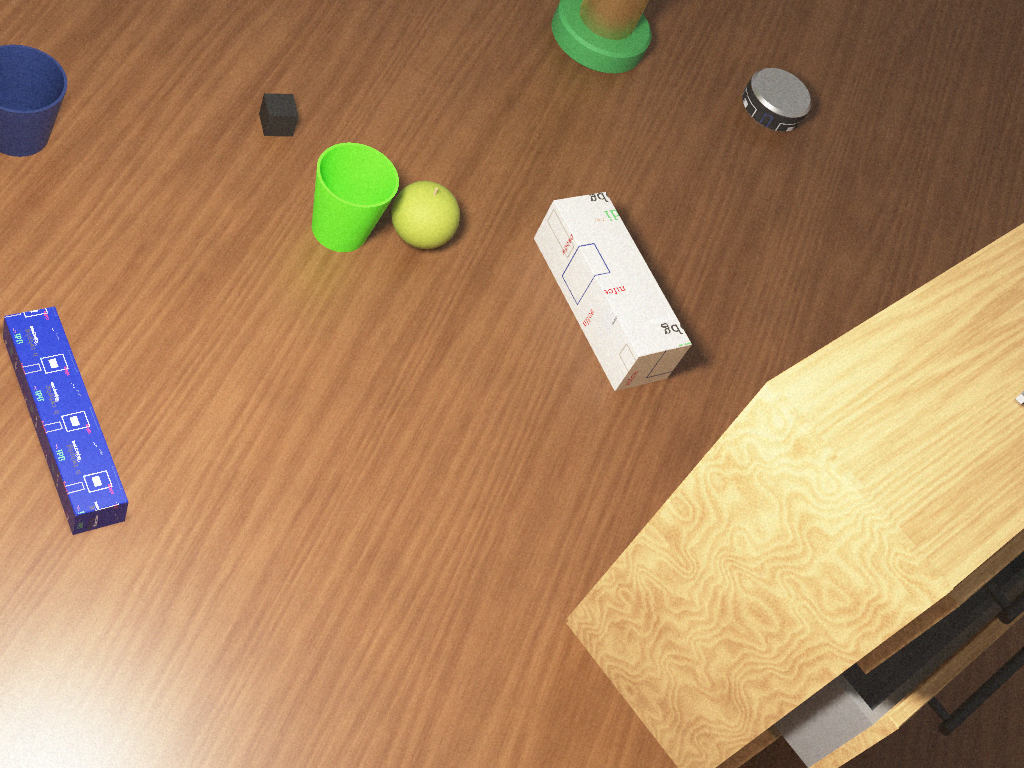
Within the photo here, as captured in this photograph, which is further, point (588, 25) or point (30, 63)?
point (588, 25)

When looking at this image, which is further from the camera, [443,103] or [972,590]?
[443,103]

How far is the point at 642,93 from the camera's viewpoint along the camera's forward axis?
5.762 ft

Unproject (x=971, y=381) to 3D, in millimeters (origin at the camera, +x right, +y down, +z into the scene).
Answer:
(345, -2, 1056)

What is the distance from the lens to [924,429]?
1013 millimetres

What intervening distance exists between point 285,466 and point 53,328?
24.3 cm

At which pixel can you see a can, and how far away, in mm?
(776, 99), 1777 mm

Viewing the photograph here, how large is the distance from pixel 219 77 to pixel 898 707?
97.8 cm

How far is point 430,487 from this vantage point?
4.427 feet

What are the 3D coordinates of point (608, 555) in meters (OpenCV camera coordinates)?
(0.094, 0.167, 1.371)

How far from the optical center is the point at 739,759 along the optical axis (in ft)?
3.979

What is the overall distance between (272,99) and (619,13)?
456 mm

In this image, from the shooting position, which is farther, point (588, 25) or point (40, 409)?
point (588, 25)

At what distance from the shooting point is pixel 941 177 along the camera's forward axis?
6.079ft

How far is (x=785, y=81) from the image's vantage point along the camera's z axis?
180.2cm

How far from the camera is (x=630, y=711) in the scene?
4.223 feet

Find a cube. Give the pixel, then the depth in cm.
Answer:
(278, 114), 150.3 cm

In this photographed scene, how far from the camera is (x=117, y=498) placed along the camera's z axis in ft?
3.940

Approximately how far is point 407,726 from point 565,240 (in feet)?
1.831
